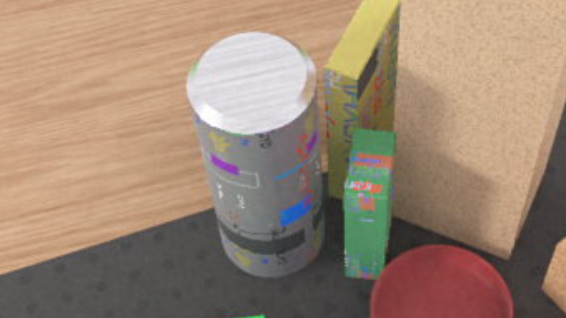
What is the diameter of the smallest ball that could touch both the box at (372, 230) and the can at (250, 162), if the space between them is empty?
0.013 m
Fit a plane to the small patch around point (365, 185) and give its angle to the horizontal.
1°
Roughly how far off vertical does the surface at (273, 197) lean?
0°
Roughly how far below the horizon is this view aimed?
56°
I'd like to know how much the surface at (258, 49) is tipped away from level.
0°
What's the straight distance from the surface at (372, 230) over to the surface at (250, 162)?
0.078 m
